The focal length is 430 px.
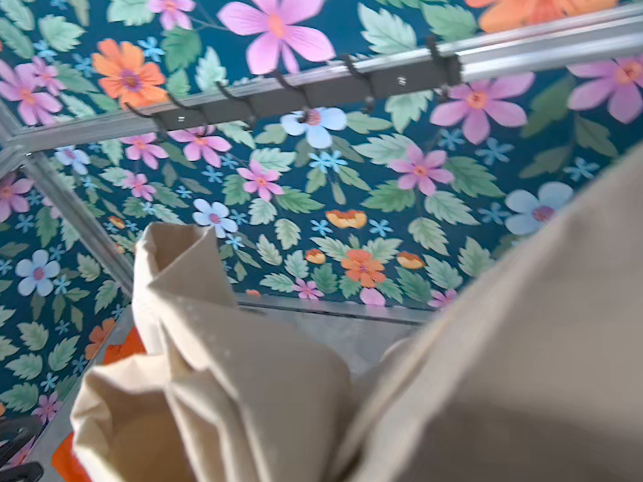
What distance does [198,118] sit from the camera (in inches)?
20.88

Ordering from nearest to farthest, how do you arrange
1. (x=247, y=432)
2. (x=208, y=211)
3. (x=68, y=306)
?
(x=247, y=432)
(x=208, y=211)
(x=68, y=306)

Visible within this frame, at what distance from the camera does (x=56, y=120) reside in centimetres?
67.3

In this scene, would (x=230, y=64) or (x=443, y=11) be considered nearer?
(x=443, y=11)

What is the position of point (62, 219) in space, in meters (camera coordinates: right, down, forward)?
(-0.558, -0.044, 0.853)

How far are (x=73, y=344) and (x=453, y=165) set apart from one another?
84.5cm

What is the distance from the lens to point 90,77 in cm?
58.0

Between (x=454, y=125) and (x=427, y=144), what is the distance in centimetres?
3.9

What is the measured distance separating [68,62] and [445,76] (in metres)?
0.53

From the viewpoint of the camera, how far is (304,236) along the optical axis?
0.70m

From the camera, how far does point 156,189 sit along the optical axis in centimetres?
73.3

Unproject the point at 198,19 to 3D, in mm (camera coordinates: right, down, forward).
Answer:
(-144, -244, 466)

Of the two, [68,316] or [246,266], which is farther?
[68,316]

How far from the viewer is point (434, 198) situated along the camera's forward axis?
0.57 meters

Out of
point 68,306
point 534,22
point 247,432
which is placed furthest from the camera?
point 68,306

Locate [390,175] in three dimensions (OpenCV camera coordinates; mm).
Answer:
(87, -82, 563)

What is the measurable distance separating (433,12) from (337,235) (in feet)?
1.13

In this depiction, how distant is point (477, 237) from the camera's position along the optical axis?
23.32 inches

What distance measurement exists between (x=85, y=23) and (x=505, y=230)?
0.60 meters

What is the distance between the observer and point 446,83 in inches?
15.92

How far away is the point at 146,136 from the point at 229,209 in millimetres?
175

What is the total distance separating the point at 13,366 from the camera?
0.78 meters

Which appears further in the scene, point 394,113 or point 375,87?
point 394,113
